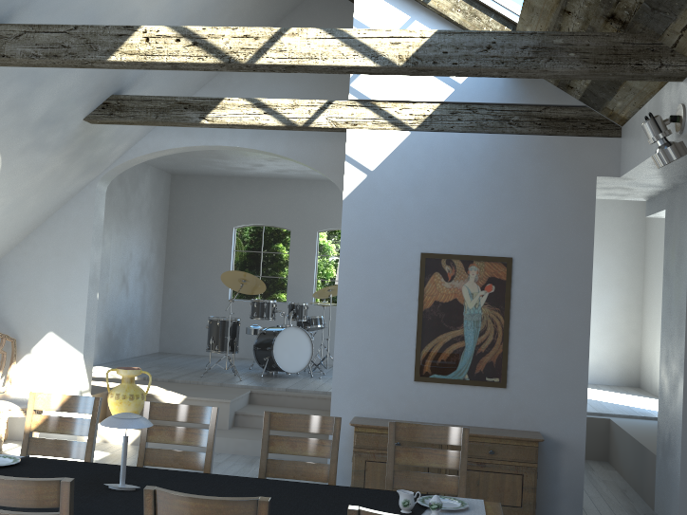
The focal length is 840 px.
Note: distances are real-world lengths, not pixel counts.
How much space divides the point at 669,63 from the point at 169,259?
404 inches

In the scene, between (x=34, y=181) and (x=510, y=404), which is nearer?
(x=510, y=404)

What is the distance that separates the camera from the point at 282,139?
27.5ft

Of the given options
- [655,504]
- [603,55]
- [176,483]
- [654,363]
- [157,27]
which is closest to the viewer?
[176,483]

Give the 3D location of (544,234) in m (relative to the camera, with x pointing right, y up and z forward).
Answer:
(1.61, 0.18, 6.79)

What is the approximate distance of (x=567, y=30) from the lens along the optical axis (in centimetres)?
554

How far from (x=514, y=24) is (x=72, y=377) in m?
5.48

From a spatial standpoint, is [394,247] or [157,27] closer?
[157,27]

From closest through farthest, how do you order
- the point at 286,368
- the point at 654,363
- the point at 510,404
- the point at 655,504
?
the point at 510,404, the point at 655,504, the point at 286,368, the point at 654,363

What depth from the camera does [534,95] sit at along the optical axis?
6.84 metres

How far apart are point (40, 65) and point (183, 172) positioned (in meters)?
8.06

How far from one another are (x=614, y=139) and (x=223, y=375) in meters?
6.24

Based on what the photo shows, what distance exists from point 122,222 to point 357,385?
20.4 feet

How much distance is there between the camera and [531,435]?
6.51 m

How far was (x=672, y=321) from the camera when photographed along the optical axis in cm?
702

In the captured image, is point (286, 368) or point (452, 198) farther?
point (286, 368)

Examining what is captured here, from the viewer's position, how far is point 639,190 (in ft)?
24.4

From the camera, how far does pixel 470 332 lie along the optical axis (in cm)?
683

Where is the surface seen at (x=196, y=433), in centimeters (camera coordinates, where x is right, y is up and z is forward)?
(-88, -106, 507)

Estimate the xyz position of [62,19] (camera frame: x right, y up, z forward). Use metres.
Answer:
(-1.98, 1.68, 5.86)

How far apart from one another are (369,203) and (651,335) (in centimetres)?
690

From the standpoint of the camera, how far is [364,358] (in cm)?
693

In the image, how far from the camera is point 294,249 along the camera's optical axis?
13.6 meters
